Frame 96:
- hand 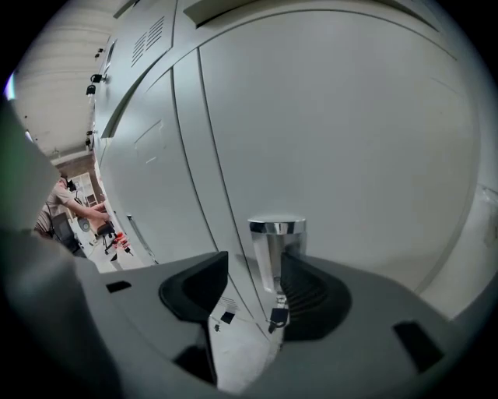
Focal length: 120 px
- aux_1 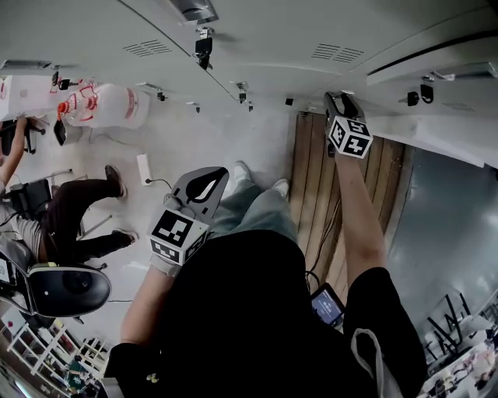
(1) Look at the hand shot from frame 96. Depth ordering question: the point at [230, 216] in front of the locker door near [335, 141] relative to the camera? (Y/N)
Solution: N.
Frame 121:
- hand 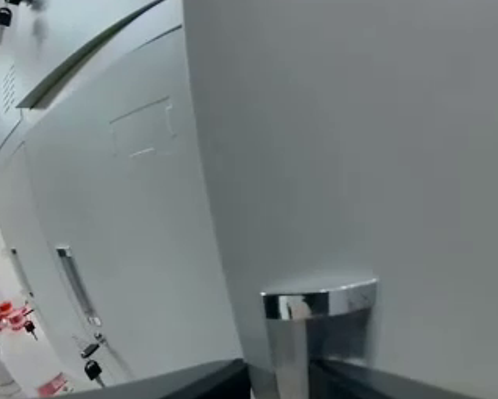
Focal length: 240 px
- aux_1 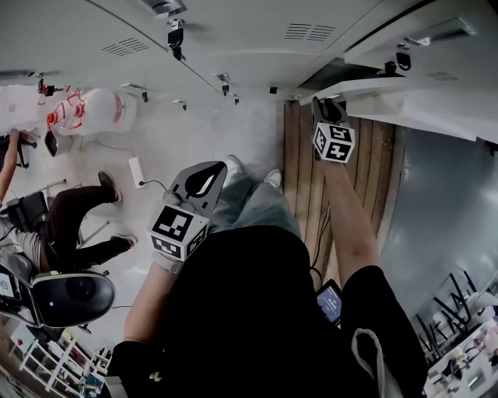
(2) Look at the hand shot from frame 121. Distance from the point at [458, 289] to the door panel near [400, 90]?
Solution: 12.2cm.
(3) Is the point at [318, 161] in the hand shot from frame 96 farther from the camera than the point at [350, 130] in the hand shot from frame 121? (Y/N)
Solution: N.
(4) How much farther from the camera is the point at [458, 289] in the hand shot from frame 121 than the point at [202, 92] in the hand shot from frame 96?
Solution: 4.0cm.
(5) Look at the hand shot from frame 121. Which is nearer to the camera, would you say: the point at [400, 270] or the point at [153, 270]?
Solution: The point at [400, 270].
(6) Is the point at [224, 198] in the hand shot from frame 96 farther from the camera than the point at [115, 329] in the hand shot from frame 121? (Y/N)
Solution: N.
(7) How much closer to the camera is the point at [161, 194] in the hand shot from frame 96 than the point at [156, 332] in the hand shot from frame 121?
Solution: 10.0cm.
